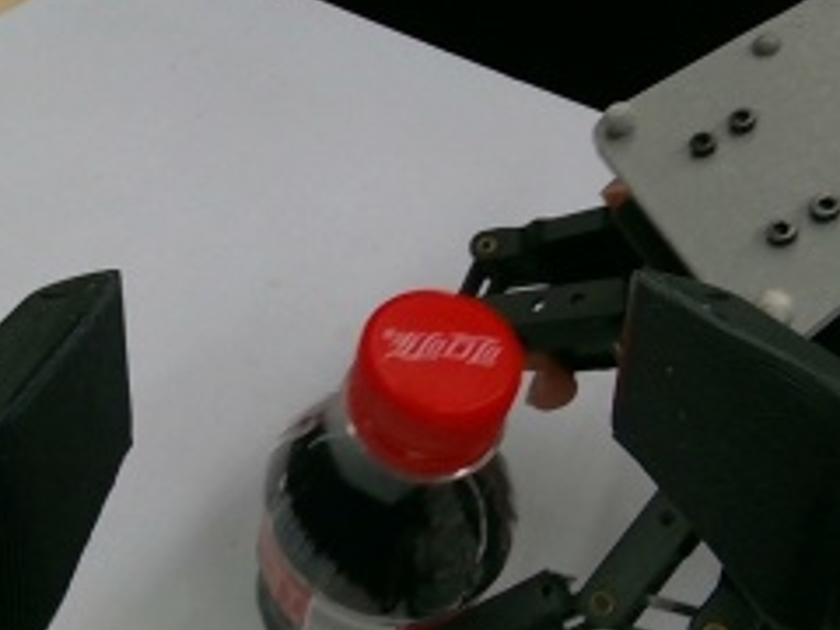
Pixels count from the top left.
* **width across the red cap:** 2.9 centimeters
